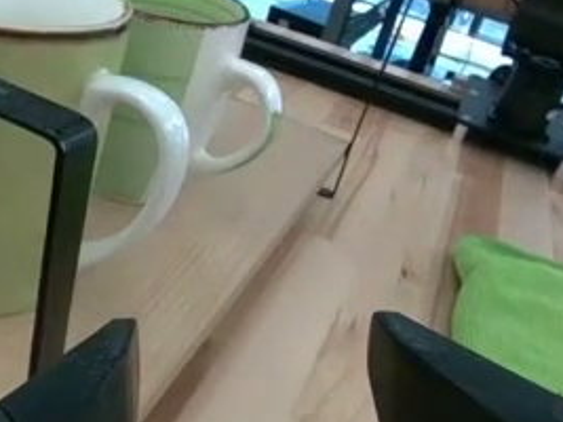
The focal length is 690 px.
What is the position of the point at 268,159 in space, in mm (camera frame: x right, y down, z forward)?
(-10, -34, 463)

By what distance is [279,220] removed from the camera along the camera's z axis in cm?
39.5

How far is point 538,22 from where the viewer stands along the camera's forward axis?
2.268 feet

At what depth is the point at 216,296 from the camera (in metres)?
0.313

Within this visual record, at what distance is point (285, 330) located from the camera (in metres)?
0.384

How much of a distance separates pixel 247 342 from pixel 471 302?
15.3 centimetres

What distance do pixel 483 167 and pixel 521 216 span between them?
3.49 inches

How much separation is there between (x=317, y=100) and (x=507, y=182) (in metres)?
0.206

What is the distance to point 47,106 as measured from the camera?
116 mm

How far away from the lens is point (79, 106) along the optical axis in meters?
0.222

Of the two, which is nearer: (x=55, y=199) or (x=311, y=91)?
(x=55, y=199)

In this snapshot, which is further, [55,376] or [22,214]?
[22,214]

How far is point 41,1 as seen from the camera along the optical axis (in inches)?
9.69

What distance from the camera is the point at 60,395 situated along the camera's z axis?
74 millimetres

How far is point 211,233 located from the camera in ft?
1.182

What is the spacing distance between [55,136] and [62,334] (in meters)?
0.047

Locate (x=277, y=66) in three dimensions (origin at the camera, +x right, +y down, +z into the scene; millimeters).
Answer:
(-8, -166, 797)

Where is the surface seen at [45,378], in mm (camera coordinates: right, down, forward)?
(-28, 20, 79)

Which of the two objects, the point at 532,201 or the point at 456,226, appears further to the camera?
the point at 532,201

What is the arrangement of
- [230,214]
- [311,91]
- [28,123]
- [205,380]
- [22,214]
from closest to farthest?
[28,123] → [22,214] → [205,380] → [230,214] → [311,91]

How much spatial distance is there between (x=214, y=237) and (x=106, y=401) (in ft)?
0.915

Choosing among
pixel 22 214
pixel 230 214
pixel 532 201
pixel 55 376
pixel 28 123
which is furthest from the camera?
pixel 532 201

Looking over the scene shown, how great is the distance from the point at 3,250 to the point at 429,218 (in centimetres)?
39.4
